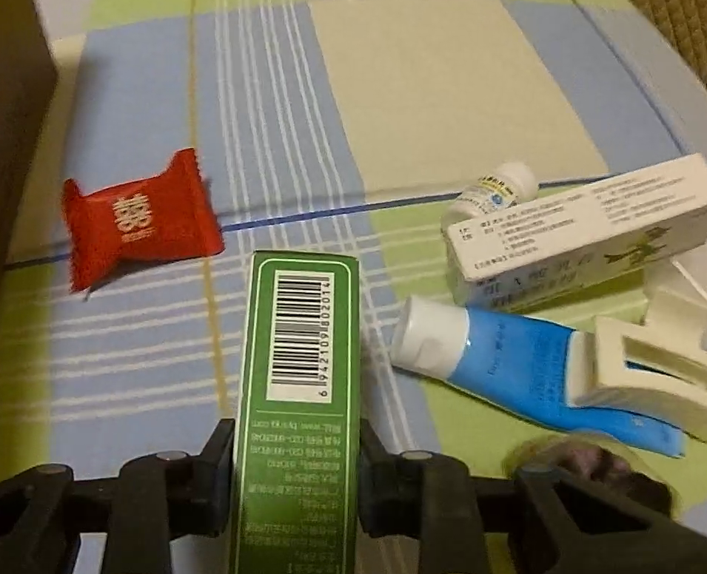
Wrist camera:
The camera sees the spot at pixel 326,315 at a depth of 0.14 meters.
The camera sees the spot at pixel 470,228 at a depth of 0.21 meters.
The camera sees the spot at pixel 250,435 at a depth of 0.12 meters.
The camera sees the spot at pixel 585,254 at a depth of 0.20 meters.
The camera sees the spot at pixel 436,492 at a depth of 0.09 meters.
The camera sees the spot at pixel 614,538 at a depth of 0.07 meters.
